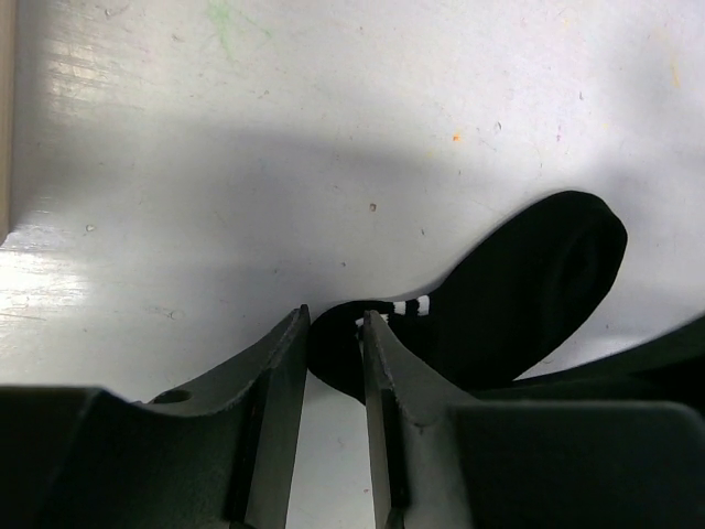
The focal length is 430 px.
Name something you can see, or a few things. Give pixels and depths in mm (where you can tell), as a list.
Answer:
- white bands [422,306]
- black sock [529,277]: 195 mm

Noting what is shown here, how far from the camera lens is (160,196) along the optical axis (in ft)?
0.399

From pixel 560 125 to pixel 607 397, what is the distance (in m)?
0.114

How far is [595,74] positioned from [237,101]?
16.0 cm

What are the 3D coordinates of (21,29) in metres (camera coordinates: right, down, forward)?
(-0.076, -0.055, 0.099)

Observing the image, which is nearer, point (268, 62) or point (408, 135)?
point (268, 62)

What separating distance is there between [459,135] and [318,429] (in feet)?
0.415

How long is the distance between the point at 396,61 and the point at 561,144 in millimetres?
93

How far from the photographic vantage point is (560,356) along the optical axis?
0.232 meters

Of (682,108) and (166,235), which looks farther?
(682,108)

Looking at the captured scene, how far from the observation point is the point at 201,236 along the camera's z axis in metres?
0.130

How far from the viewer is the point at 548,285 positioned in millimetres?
200

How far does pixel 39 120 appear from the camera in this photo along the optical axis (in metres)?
0.105

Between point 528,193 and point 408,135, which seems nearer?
point 408,135

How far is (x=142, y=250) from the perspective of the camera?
0.123 meters

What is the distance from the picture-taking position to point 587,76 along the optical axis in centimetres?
18.8

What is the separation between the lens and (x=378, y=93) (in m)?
0.144

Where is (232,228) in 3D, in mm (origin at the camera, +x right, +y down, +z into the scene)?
(-36, -12, 133)
